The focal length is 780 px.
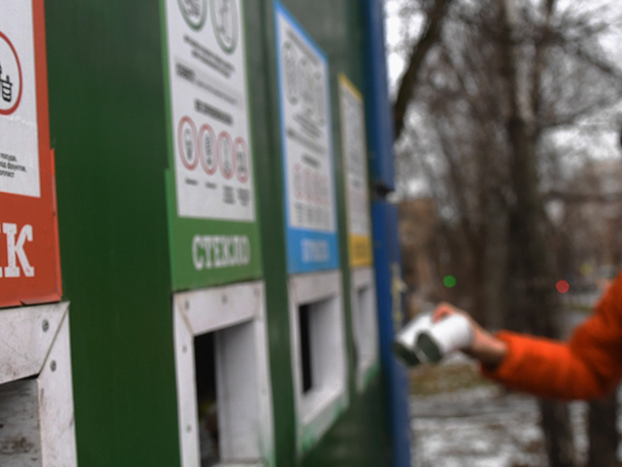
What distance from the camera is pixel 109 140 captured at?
1151 millimetres

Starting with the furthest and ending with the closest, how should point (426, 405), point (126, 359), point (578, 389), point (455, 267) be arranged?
point (455, 267)
point (426, 405)
point (578, 389)
point (126, 359)

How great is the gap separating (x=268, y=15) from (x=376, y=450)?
2189 millimetres

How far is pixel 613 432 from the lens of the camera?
5.49 meters

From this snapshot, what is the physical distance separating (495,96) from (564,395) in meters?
7.02

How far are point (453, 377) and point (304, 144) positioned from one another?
479 inches

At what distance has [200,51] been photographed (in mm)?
1582

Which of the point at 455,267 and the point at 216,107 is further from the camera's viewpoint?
the point at 455,267

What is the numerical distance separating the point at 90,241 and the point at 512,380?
211 cm

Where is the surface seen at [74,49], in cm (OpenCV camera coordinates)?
(-32, -25, 106)

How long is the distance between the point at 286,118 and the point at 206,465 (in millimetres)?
995

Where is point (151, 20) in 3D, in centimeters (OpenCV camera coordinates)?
(-28, -37, 135)

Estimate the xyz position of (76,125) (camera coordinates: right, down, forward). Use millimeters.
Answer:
(-317, -146, 1049)

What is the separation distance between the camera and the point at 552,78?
12540mm

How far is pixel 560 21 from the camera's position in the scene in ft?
19.1

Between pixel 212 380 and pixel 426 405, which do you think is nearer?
pixel 212 380

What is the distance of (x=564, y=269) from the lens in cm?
1183

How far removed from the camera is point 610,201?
9140 mm

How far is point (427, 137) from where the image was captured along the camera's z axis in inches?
612

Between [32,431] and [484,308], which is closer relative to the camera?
[32,431]

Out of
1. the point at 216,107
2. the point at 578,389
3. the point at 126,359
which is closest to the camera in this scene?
the point at 126,359

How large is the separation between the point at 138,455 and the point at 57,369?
0.29 metres

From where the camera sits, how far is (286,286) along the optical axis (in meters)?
2.12
